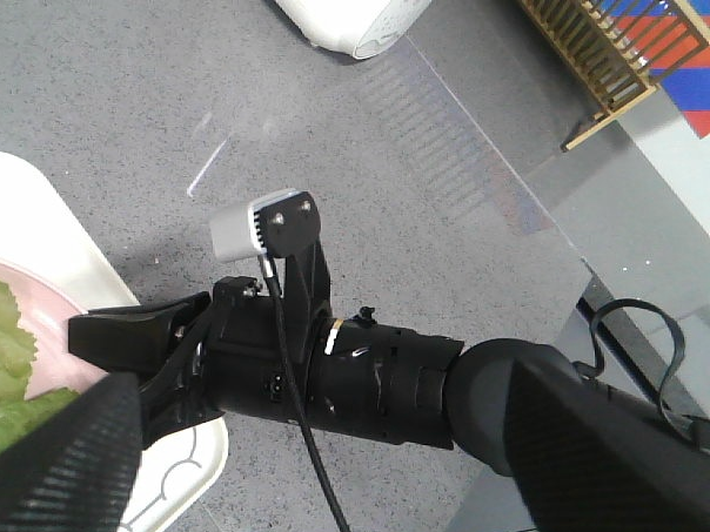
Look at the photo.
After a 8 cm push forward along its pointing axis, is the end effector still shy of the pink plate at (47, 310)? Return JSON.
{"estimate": true}

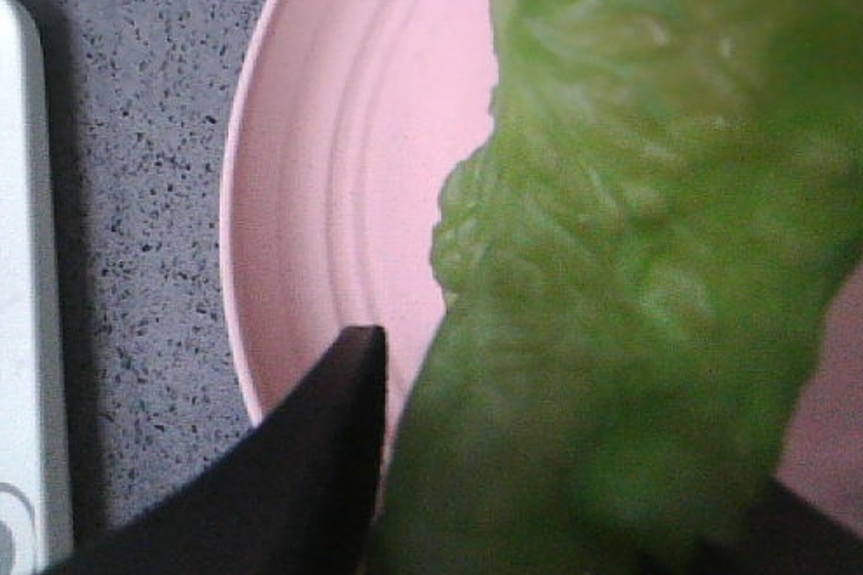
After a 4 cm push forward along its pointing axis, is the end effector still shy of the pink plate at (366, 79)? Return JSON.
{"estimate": true}

